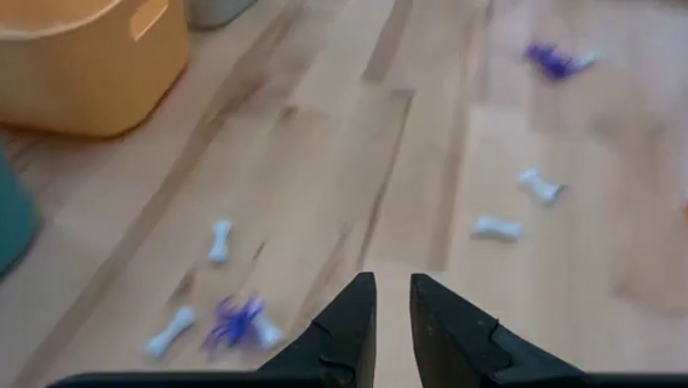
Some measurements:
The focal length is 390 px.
how much to move the arm left or right and up or down so it lines up with the small white bone located at [183, 320]
1) left: 9cm, up: 5cm 2) left: 9cm, down: 5cm 3) right: 9cm, up: 5cm 4) right: 9cm, down: 5cm

2) left: 9cm, down: 5cm

How far in front of the tool tip does the teal bin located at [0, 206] sit along the gripper's axis, ignoring sideways offset?
1) 2cm 2) 3cm 3) 8cm 4) 5cm

3) 8cm

Figure out whether the teal bin lies left or right of the hand.
1) left 2) right

1) left

how far do the fingers have to go forward to get to the small white bone located at [183, 320]
1) 6cm 2) 10cm

1) 6cm

